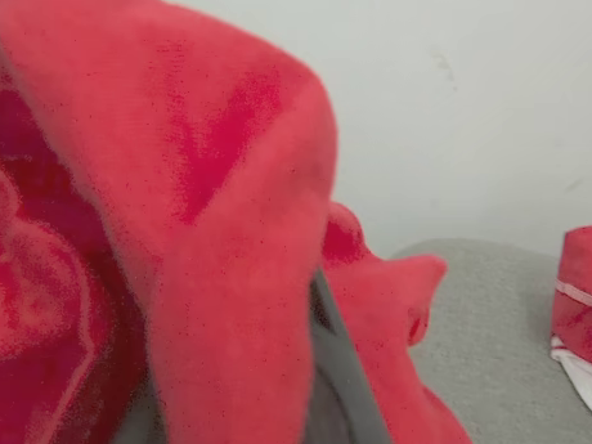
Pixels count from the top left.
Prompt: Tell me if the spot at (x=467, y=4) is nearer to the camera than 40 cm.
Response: No.

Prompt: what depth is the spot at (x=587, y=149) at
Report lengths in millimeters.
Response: 615 mm.

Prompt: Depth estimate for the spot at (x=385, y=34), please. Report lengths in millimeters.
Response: 608 mm.

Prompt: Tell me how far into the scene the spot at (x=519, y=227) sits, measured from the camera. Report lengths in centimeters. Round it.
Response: 68 cm.

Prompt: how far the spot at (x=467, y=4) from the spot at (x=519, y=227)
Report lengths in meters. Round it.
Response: 0.24 m.

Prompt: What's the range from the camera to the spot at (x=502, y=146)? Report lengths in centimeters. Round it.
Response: 64 cm.

